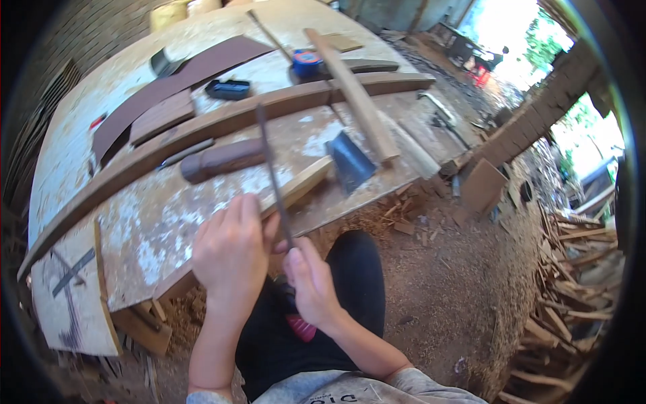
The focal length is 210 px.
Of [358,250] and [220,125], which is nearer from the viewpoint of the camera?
[220,125]

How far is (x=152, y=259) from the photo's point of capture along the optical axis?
0.252 m

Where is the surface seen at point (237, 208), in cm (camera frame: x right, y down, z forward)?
(-8.7, 0.6, 20.9)

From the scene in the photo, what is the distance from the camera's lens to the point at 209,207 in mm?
301

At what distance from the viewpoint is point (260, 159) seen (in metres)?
0.341

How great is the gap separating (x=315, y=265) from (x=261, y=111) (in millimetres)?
287

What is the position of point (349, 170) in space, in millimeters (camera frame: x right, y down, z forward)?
(55, -57, 358)

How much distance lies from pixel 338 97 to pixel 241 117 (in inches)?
8.40

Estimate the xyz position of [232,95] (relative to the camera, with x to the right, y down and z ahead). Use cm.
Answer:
(-19.1, -23.8, 38.9)

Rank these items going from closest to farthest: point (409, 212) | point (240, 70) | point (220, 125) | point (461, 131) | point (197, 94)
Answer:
point (220, 125) < point (197, 94) < point (240, 70) < point (461, 131) < point (409, 212)

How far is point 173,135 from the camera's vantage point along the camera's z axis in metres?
0.283

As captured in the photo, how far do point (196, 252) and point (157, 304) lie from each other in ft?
3.411

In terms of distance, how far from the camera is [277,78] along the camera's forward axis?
17.25 inches

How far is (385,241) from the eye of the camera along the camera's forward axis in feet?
3.679

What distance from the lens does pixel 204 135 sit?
32.3 centimetres

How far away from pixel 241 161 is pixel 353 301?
1.286ft

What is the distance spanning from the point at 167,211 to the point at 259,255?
0.692ft

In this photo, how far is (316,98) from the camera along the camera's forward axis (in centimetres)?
39.0

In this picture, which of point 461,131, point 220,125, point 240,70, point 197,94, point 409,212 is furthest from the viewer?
point 409,212

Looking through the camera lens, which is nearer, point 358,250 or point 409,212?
point 358,250

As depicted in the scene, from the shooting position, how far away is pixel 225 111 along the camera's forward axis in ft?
1.050

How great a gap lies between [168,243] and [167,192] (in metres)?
0.092
